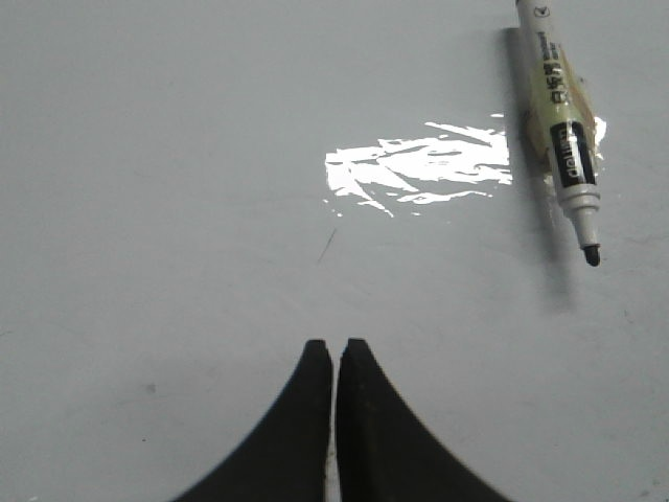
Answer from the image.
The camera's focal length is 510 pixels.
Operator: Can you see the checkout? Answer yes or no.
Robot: No
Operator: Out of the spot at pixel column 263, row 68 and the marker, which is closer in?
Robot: marker
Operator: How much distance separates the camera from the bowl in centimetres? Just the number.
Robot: Not in the image
